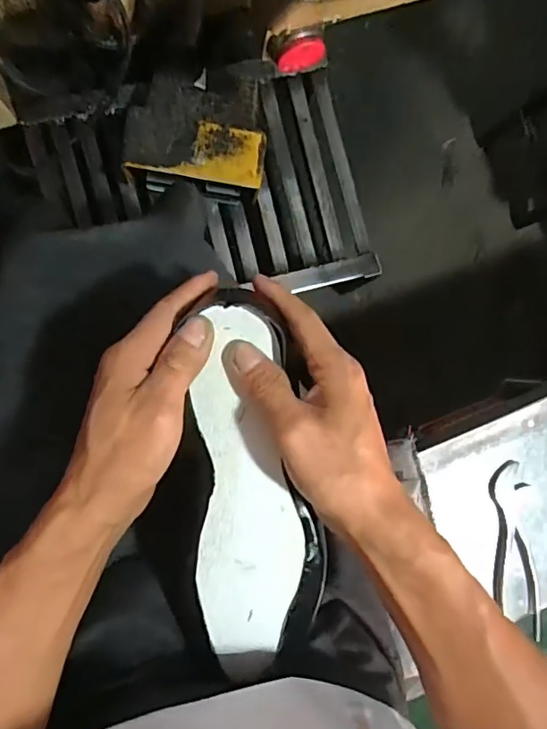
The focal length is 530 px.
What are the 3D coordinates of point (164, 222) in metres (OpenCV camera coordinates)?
(-0.103, -0.135, 0.502)

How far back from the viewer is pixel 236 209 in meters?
1.019

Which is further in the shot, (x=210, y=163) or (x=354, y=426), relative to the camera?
(x=210, y=163)

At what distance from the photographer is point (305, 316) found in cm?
33.5

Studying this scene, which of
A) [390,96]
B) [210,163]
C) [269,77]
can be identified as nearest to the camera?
[210,163]

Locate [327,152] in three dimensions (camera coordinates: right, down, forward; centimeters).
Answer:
(10.7, -42.2, 105.2)

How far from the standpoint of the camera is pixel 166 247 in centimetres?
48.8

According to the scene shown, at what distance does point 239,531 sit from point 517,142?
4.140 feet

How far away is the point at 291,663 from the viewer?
374 mm

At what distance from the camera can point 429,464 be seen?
588mm

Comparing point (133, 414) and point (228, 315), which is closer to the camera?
point (133, 414)

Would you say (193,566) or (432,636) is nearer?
(432,636)

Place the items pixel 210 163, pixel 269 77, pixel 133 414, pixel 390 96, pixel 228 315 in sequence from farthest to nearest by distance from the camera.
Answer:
pixel 390 96, pixel 269 77, pixel 210 163, pixel 228 315, pixel 133 414

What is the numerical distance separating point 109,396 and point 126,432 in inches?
0.90

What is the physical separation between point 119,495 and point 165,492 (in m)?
0.076

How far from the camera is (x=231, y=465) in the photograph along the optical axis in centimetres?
34.4

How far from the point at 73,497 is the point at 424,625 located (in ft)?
0.680

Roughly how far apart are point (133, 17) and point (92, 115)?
0.183 meters

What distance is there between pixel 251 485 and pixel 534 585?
0.423 meters

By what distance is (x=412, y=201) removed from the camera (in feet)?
4.437

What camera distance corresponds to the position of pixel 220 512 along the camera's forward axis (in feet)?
1.132

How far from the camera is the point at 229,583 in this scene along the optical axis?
346 mm

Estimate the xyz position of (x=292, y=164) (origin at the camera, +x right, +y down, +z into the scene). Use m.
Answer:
(0.038, -0.395, 1.047)
